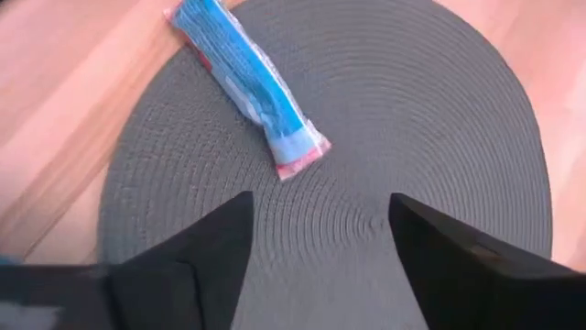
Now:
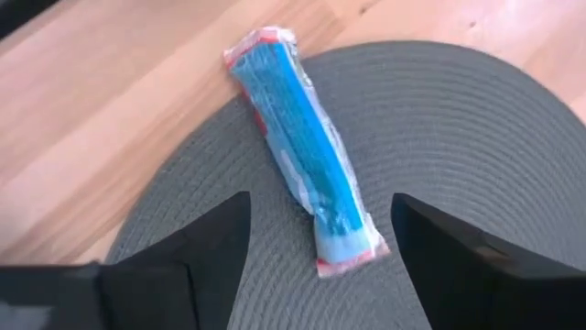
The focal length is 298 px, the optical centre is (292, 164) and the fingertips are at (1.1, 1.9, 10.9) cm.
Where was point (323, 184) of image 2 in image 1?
[263, 95]
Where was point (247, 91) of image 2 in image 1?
[189, 36]
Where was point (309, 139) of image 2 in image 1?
[243, 61]
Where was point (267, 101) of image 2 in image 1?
[205, 39]
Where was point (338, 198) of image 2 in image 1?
[276, 103]
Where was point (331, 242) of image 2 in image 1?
[281, 143]
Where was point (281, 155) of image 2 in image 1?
[226, 80]
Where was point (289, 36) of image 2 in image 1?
out of view
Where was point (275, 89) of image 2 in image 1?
[209, 28]
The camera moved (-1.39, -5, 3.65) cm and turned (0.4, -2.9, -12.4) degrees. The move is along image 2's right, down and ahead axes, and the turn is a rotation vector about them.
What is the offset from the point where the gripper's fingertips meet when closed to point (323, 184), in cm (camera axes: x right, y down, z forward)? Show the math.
Same point in image 1: (263, 95)
Lens distortion: small
With the camera's turn undone = (263, 95) rotated by (-0.4, 2.9, 12.4) degrees = (293, 94)
Disparity in y = 94 - 184 = -90 px
Pixels from centre = 94 - 164 = -70 px
Depth = (focal length × move down - pixels from centre × move ahead) / disparity = (298 × (-5) - (-70) × 3.65) / (-90) = (-1490 - (-255.5)) / (-90) = -1234.5 / (-90) = 13.7 cm
Right of the camera = (x - centre x) × depth / focal length = (323 - 292) × 13.7 / 298 = 1.4 cm
Down from the camera = (y - centre y) × depth / focal length = (184 - 164) × 13.7 / 298 = 0.9 cm
From the fingertips = (right, down, depth) - fingertips = (1.4, 0.9, 13.7) - (1.1, 1.9, 10.9) = (0.3, -1.0, 2.8) cm
If I closed now, would that point be between the fingertips? no
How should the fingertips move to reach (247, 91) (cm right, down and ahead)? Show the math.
Same point in image 1: (189, 36)
Lens distortion: small
With the camera's turn undone = (189, 36) rotated by (-0.4, 2.9, 12.4) degrees = (235, 23)
Disparity in y = 23 - 91 = -68 px
Pixels from centre = 23 - 164 = -141 px
Depth = (focal length × move down - pixels from centre × move ahead) / disparity = (298 × (-5) - (-141) × 3.65) / (-68) = (-1490 - (-514.65)) / (-68) = -975.35 / (-68) = 14.3 cm
Right of the camera = (x - centre x) × depth / focal length = (247 - 292) × 14.3 / 298 = -2.2 cm
Down from the camera = (y - centre y) × depth / focal length = (91 - 164) × 14.3 / 298 = -3.5 cm
From the fingertips = (right, down, depth) - fingertips = (-2.2, -3.5, 14.3) - (1.1, 1.9, 10.9) = (-3.3, -5.4, 3.4) cm
If I closed now, would that point be between the fingertips? no
